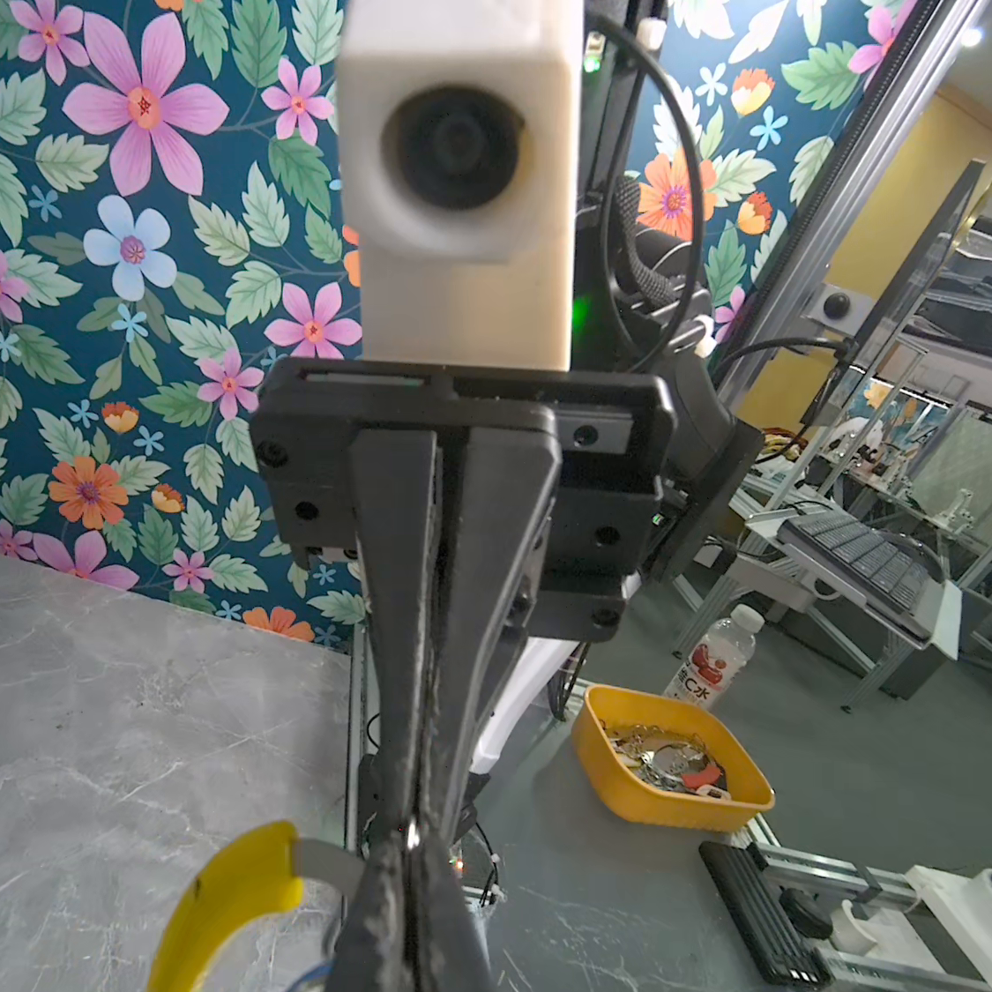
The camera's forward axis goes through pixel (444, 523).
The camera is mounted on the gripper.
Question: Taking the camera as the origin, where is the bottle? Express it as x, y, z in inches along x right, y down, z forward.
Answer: 17.8, 6.3, 34.3

